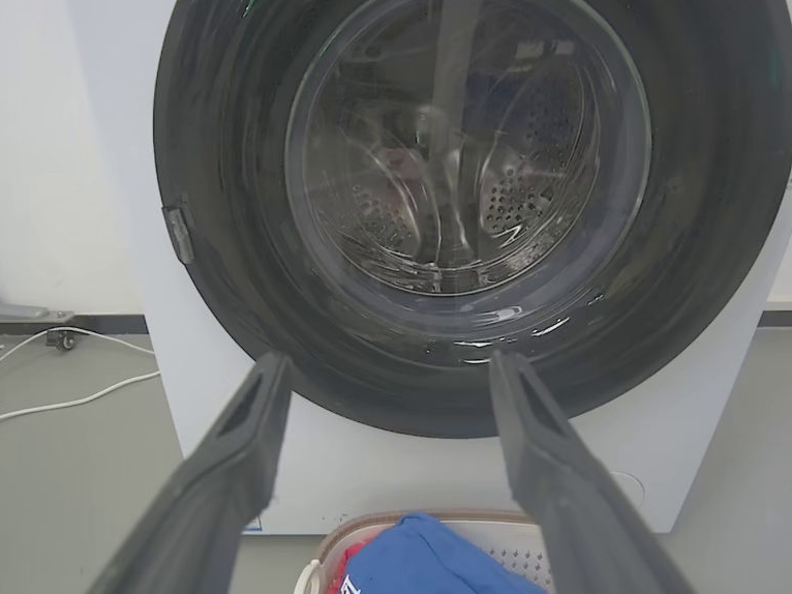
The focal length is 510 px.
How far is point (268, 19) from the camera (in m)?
0.358
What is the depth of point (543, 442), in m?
0.079
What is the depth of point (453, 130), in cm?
44.2
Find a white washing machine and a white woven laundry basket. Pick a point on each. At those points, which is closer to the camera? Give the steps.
White washing machine: at (450, 168), depth ≈ 46.1 cm
White woven laundry basket: at (500, 533), depth ≈ 54.1 cm
Comparison: 46.1 < 54.1
Answer: white washing machine
